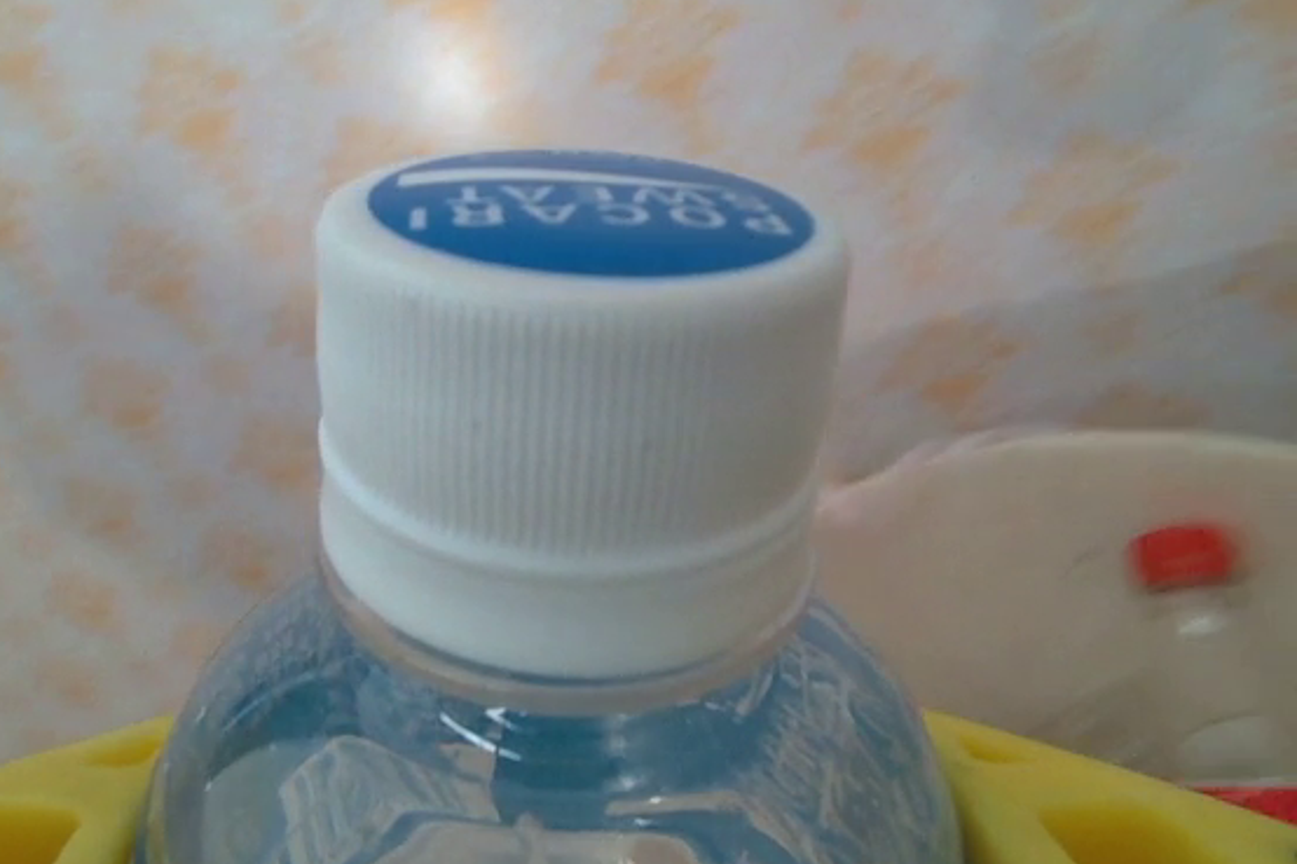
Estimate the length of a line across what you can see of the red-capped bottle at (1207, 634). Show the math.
Actual span ≈ 8.1 cm
Opposite edges: (1186, 523), (1237, 782)
Apparent span = √((1237 - 1186)² + (782 - 523)²) = 264 px
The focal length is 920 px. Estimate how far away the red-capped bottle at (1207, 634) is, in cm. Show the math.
Depth = focal length · actual span / apparent span = 920 · 8.1 / 264 = 28.2 cm
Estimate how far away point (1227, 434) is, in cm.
42.1
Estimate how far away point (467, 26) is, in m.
0.39
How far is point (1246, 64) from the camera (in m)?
0.34
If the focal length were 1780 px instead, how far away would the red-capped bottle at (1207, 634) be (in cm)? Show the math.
Depth = focal length · actual span / apparent span = 1780 · 8.1 / 264 = 54.6 cm
